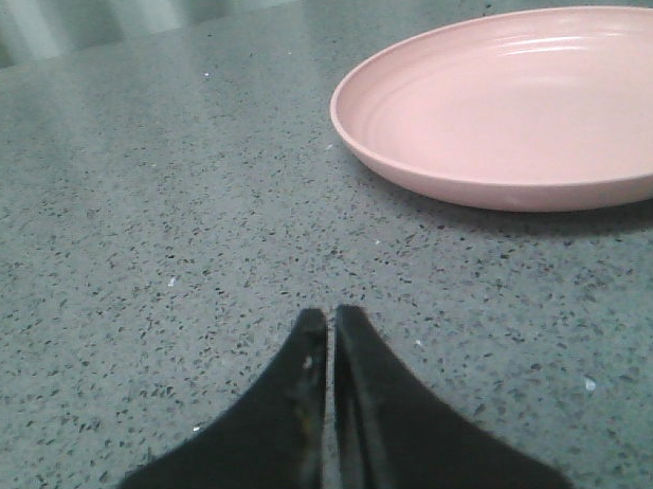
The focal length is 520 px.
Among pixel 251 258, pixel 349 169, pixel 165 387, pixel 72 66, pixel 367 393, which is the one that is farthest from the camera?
pixel 72 66

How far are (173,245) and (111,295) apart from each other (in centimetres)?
3.7

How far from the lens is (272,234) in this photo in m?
0.240

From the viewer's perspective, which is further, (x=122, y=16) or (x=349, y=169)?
(x=122, y=16)

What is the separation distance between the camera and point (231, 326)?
0.196m

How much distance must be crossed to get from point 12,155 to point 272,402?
1.262 ft

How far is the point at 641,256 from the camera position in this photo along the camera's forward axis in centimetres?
18.7

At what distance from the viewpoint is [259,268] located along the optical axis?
0.221 metres

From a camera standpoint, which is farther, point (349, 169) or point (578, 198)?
point (349, 169)

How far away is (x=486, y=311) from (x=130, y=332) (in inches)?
5.21

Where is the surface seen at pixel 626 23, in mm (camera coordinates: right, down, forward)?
(177, -130, 305)

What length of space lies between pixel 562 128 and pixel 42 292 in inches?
10.21

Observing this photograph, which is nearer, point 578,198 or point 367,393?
point 367,393

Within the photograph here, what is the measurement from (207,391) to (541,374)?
0.342ft

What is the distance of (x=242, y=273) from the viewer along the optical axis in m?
0.221

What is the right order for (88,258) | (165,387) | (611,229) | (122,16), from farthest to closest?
1. (122,16)
2. (88,258)
3. (611,229)
4. (165,387)

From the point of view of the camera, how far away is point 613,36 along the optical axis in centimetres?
31.1

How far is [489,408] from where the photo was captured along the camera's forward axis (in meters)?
0.152

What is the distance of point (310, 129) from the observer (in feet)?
1.062

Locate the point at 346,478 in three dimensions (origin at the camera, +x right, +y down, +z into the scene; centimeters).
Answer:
(0.4, 4.2, 9.6)

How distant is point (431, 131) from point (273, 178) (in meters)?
0.090

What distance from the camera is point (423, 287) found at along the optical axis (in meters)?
0.194

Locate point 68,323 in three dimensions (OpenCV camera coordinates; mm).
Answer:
(-104, 32, 215)
